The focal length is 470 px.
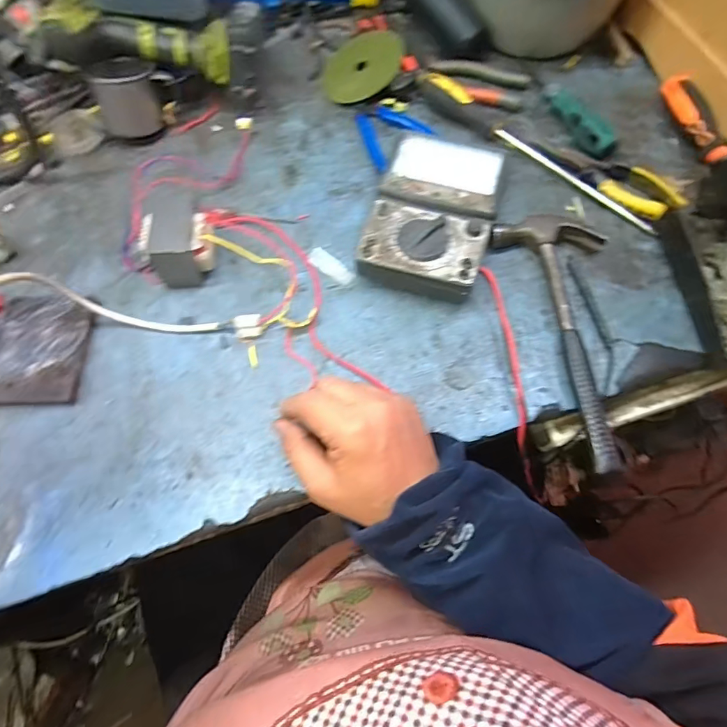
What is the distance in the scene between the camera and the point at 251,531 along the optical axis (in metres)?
0.674

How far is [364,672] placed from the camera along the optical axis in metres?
0.240

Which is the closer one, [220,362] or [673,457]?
[220,362]

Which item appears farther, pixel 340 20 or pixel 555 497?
pixel 555 497

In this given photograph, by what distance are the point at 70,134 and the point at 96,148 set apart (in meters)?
0.028

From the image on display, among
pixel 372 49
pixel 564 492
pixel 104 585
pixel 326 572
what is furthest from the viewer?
pixel 564 492

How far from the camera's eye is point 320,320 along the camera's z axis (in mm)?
437

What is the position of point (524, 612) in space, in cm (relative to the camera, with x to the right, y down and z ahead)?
(10.7, 16.6, 31.1)

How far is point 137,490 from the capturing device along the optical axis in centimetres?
37.8

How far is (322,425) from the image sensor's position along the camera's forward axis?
1.061ft

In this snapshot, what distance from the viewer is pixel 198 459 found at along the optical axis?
0.388m

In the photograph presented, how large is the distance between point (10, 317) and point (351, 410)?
1.144 feet

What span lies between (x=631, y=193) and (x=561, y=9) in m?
0.239

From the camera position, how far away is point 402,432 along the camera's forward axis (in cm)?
33.2

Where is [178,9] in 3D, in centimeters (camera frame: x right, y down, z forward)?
(-19.4, -37.2, 49.1)

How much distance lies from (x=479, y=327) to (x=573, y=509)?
85.2cm

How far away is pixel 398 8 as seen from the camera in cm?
62.5

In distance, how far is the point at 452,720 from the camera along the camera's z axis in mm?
203

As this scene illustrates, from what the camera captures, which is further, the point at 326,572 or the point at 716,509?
the point at 716,509

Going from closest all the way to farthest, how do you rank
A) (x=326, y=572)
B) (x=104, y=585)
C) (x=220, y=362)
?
(x=220, y=362), (x=326, y=572), (x=104, y=585)

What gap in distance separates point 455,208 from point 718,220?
0.250 meters

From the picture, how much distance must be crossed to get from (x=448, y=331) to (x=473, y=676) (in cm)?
27.5

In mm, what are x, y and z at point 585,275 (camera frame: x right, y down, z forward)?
(213, -84, 448)
